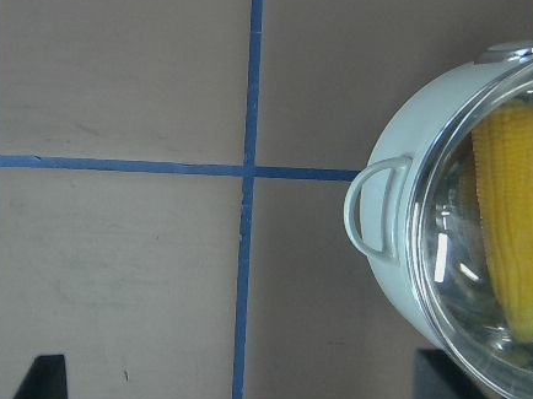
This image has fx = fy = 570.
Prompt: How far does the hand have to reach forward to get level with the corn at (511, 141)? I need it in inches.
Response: Around 9.5 inches to go.

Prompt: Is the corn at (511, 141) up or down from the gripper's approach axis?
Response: Shift up.

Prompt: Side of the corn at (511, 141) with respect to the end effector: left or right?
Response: Hmm, right.

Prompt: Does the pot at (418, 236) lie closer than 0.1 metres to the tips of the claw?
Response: no

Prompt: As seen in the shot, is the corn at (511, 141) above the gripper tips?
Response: Yes.

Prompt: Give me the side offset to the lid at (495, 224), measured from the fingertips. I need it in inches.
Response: Just about 8.3 inches to the right.

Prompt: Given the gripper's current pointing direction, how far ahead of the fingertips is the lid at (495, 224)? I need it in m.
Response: 0.253 metres in the pointing direction.

